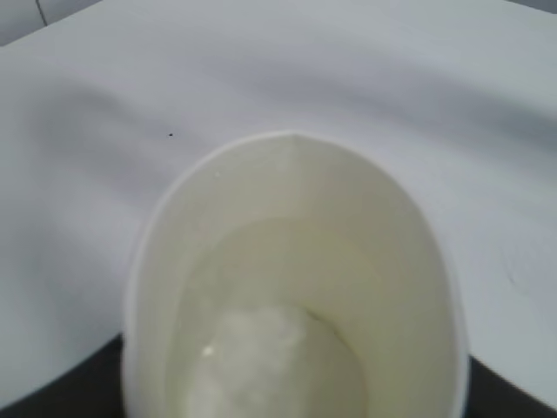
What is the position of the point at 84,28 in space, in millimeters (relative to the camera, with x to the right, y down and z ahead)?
(-204, -175, 455)

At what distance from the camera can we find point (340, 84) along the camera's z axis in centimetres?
42.7

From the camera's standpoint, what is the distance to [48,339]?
0.219 meters

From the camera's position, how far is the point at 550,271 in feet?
0.912

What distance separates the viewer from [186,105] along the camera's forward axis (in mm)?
369

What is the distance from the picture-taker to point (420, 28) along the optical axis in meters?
0.533

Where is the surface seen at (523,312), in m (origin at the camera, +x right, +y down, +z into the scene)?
(0.144, 0.069, 0.255)

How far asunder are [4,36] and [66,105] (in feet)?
0.472

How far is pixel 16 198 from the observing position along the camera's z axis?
28.7cm

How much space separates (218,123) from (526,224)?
244mm

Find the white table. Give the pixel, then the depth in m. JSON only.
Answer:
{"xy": [262, 78], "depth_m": 0.416}

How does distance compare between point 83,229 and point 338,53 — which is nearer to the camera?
point 83,229

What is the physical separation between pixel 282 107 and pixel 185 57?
0.124m

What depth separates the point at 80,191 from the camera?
0.960 feet

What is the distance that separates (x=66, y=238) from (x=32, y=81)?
0.629 ft

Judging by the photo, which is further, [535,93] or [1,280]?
[535,93]

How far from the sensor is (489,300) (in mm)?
260

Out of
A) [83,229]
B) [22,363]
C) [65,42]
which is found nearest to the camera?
[22,363]
